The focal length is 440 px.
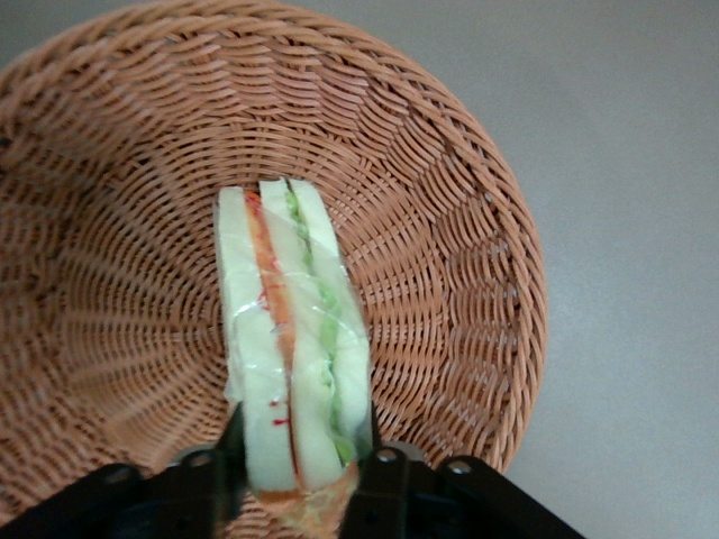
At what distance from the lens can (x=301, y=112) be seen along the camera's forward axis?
221 millimetres

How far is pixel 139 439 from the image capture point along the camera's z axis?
0.804 feet

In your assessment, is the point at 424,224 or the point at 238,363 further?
the point at 424,224

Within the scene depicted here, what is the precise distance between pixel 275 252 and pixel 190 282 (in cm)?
10.8

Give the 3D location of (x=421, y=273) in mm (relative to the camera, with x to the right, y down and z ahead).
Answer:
(33, -1, 240)

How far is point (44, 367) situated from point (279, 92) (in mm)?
194

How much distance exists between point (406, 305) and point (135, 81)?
171mm

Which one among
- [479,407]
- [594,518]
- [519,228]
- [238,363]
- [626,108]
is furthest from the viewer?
[594,518]

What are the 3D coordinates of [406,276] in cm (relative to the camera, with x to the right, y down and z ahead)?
(2.4, 0.1, 23.9)

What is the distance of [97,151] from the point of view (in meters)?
0.22

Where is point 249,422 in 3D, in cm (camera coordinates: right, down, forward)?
(-3.4, 4.4, 13.0)

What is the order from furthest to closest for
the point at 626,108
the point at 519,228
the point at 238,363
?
the point at 626,108
the point at 519,228
the point at 238,363

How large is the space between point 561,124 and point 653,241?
9.1cm

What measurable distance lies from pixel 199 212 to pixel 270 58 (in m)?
0.09

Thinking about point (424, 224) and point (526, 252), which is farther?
point (424, 224)

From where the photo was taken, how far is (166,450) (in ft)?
0.81

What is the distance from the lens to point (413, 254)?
0.24 meters

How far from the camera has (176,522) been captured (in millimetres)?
83

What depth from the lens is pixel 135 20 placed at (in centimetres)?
17.9

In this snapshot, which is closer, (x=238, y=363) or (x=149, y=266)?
(x=238, y=363)

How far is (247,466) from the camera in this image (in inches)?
5.08

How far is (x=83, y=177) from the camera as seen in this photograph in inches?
8.74

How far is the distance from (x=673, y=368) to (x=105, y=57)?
34.9 centimetres
